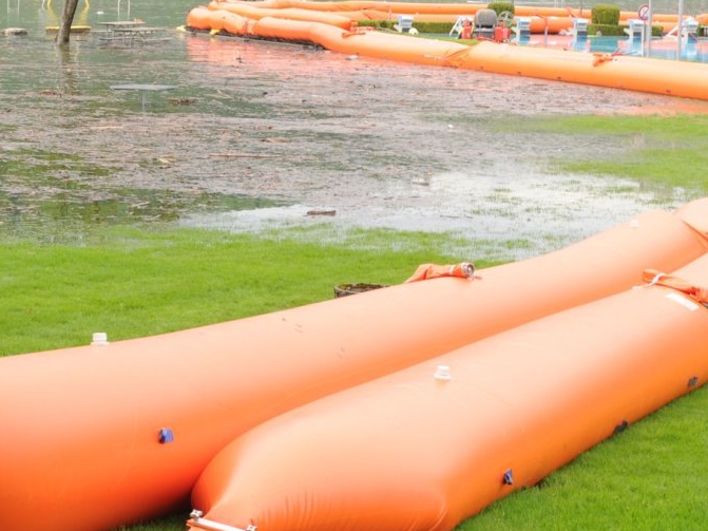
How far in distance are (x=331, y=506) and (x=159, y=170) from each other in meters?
13.1

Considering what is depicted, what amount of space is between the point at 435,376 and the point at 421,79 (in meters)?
25.7

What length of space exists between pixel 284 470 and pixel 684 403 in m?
3.72

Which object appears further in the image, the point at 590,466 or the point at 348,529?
the point at 590,466

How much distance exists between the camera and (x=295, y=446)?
6.68 metres

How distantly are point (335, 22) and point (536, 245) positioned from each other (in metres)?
28.7

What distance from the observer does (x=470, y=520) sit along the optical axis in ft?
23.4

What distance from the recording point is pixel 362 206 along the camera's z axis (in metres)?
16.7

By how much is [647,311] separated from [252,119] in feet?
52.8

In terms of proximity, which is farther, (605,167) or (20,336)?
(605,167)

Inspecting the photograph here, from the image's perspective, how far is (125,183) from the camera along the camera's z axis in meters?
18.1

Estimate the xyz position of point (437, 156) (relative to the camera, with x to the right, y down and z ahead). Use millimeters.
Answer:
(1183, -1542, 20976)

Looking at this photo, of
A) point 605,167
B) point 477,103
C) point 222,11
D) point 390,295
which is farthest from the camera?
point 222,11

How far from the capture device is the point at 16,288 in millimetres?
11867

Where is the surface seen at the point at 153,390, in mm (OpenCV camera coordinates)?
(-928, 575, 6935)

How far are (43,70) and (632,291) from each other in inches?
970

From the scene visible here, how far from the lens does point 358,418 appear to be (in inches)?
275

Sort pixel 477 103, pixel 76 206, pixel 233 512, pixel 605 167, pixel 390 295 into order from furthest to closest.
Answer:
pixel 477 103
pixel 605 167
pixel 76 206
pixel 390 295
pixel 233 512

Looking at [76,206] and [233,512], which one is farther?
[76,206]

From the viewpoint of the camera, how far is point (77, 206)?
53.5ft

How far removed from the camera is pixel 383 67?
118 feet

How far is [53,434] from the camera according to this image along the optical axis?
20.9 feet

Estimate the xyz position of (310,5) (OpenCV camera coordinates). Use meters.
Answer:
(-1.44, -8.64, 49.04)
